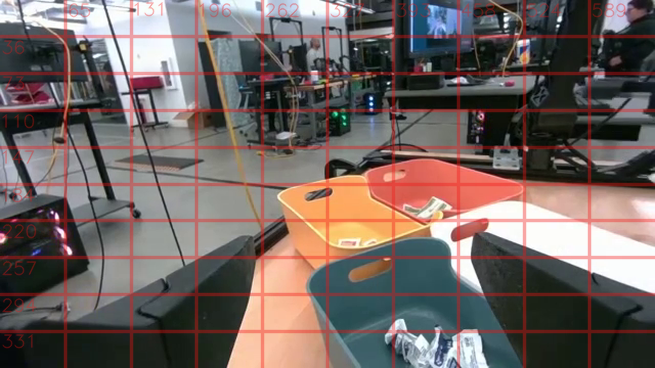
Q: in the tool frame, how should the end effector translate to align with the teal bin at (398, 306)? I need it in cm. Right by 5.9 cm, down by 17.5 cm.
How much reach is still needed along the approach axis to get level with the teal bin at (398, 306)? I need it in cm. 18.1 cm.
